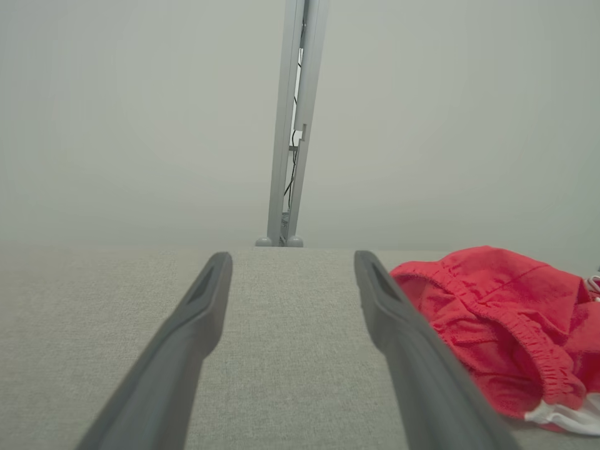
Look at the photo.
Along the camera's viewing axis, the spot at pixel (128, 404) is 5cm out.
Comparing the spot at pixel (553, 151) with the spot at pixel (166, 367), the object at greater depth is the spot at pixel (553, 151).
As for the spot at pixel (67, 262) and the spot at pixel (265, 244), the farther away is the spot at pixel (265, 244).
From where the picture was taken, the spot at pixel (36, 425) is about 17cm away.
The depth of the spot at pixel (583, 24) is 59cm.
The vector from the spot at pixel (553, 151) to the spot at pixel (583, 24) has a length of 26cm.
